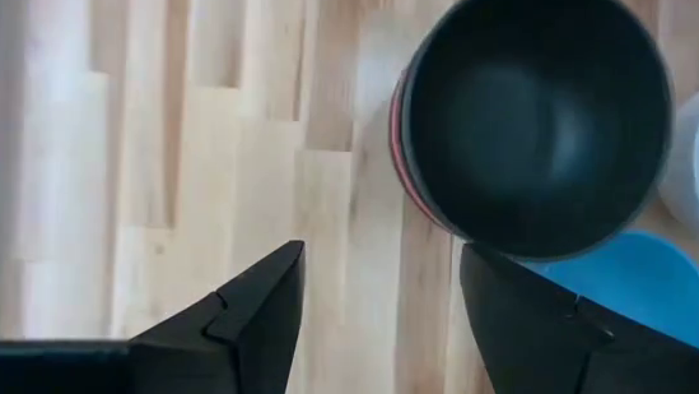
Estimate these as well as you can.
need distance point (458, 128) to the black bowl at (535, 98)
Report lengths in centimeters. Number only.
5.6
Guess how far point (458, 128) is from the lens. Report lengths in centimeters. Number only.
27.9
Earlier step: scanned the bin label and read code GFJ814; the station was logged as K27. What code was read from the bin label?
The code was GFJ814.
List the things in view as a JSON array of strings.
["black bowl", "red object under the black bowl", "blue round dish", "white object at the right edge", "black gripper fingers", "wooden surface"]
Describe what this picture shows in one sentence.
A robot gripper's two black fingers are over a light wooden surface, with a black bowl stacked on something red, a blue round dish and part of a white object on the right.
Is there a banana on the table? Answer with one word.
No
